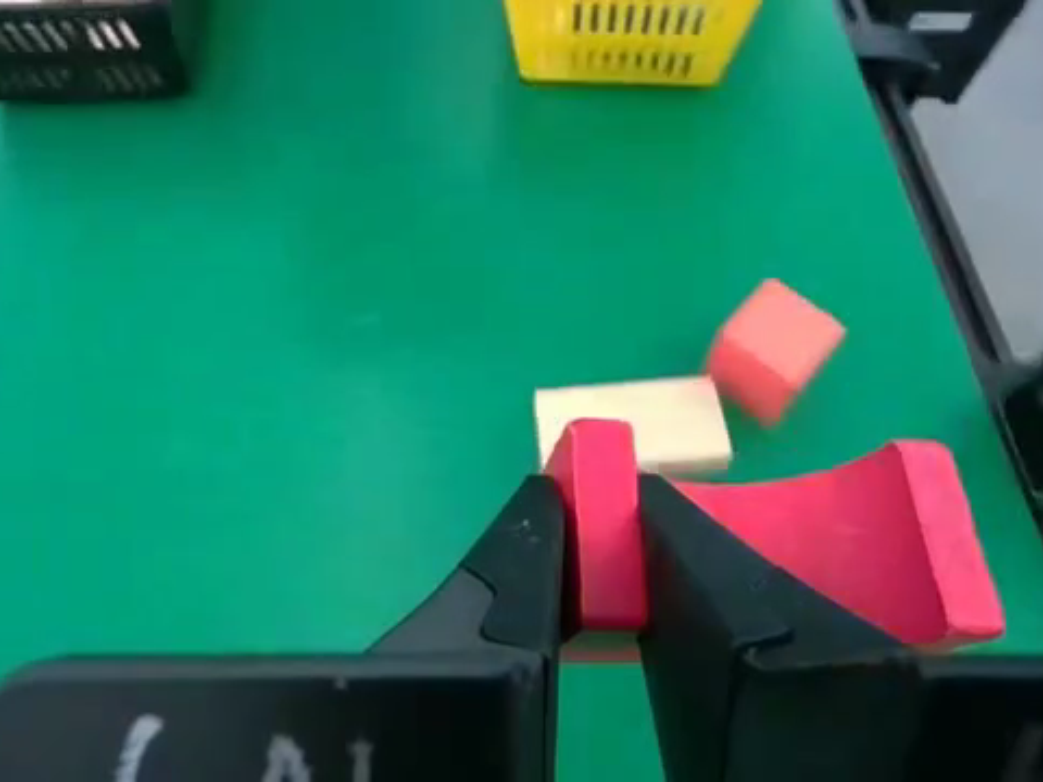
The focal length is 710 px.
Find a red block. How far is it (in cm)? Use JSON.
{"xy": [589, 465], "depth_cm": 9.6}
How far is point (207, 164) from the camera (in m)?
0.29
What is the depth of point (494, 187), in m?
0.29
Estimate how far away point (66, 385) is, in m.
0.24
